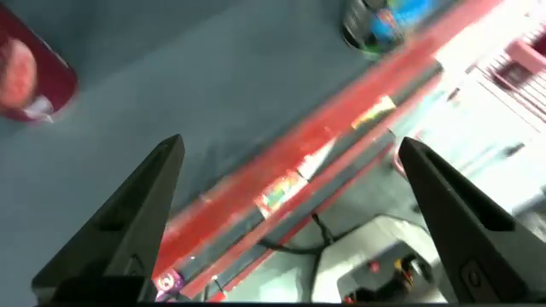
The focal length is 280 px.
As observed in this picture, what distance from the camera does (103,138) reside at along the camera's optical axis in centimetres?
23.0

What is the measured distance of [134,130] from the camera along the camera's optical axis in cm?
23.2

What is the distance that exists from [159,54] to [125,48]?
1.37 inches

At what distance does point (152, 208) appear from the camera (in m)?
0.09

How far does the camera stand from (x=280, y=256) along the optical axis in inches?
41.47

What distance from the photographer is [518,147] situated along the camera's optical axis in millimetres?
1268

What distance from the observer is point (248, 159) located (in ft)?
0.72

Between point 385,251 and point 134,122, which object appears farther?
point 385,251

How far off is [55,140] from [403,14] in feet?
0.98

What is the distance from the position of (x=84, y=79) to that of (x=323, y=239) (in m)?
0.98

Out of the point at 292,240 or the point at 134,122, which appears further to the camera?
the point at 292,240

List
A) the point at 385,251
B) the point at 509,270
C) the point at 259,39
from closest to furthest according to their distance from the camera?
1. the point at 509,270
2. the point at 259,39
3. the point at 385,251

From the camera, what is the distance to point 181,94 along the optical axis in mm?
243

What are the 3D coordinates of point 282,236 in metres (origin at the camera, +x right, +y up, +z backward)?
(0.039, -0.275, -1.011)

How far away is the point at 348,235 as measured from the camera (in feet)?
3.54

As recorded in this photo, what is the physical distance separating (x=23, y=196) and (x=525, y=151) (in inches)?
67.77

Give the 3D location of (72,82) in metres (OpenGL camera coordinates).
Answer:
(-0.171, 0.068, -0.236)

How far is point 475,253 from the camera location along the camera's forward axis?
0.08 m

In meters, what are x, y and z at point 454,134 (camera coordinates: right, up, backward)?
(0.829, 0.122, -1.255)

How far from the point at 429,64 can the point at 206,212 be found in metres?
0.25

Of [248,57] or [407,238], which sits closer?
[248,57]

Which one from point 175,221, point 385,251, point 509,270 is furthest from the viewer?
point 385,251

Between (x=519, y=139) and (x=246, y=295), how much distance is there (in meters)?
1.40
